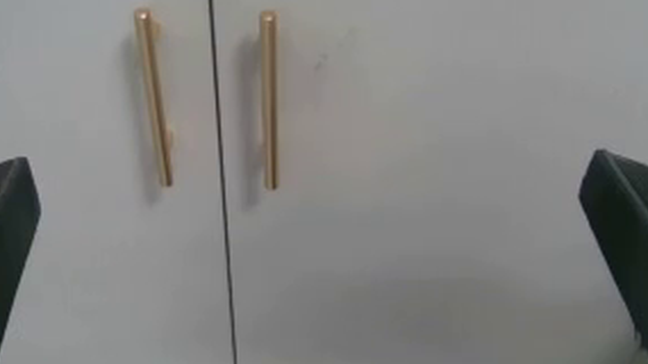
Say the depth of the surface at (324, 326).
Its depth is about 74.7cm.
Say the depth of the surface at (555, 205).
Its depth is about 64.0cm.
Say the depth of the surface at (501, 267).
Its depth is about 69.1cm.
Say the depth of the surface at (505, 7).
Its depth is about 50.9cm.
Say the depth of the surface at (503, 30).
Its depth is about 52.0cm.
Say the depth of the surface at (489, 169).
Its depth is about 60.8cm.
